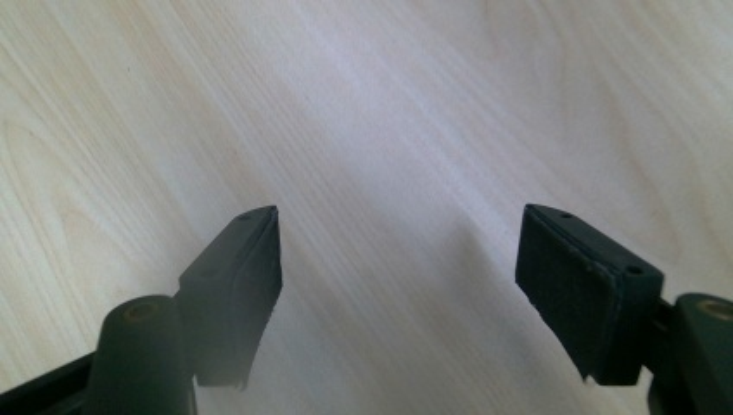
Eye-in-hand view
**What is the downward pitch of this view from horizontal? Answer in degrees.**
About 85°.

